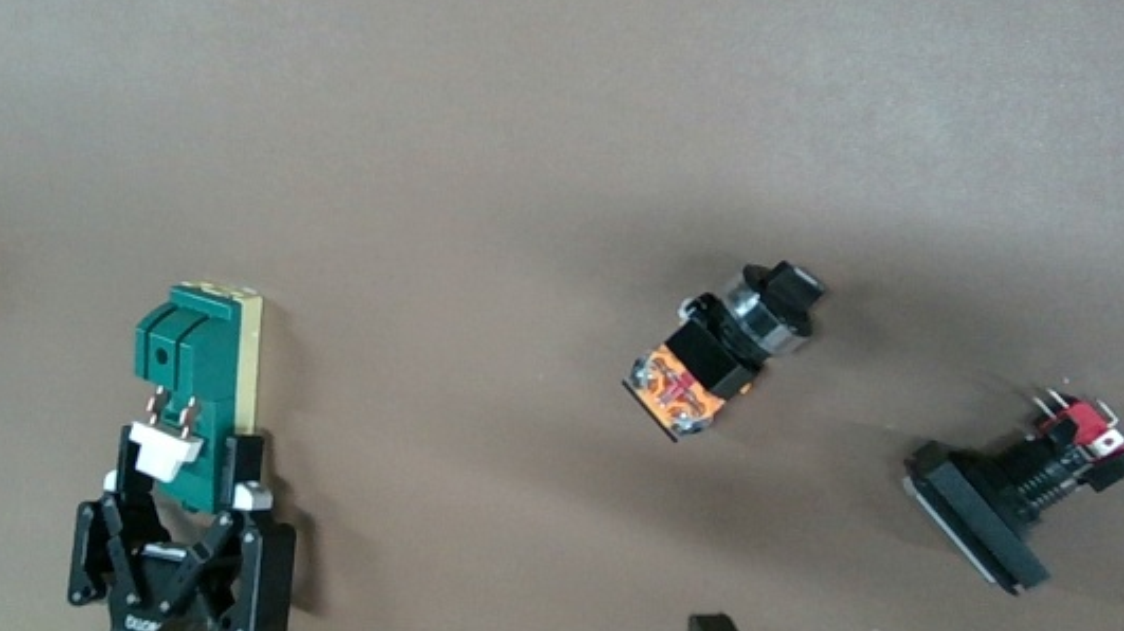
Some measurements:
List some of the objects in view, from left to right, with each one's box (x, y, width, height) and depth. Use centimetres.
- black plastic part: [665, 320, 95, 78], 30.8 cm
- black plastic part: [686, 292, 85, 83], 31.2 cm
- black plastic part: [743, 260, 83, 79], 29.8 cm
- black plastic part: [908, 443, 140, 150], 27.3 cm
- black plastic part: [972, 419, 118, 104], 27.3 cm

